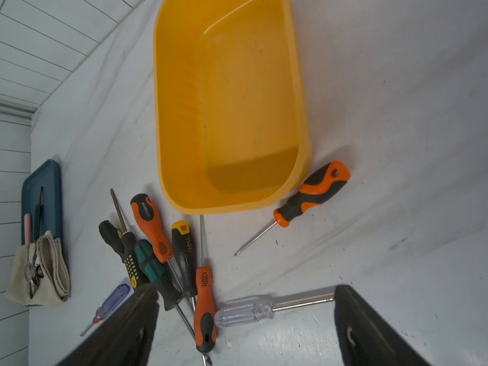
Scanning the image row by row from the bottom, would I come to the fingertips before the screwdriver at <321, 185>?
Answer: yes
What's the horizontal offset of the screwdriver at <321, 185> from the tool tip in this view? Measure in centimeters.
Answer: right by 6.2 cm
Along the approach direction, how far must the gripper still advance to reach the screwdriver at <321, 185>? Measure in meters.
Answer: 0.102 m
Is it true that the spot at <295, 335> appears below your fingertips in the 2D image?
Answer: yes
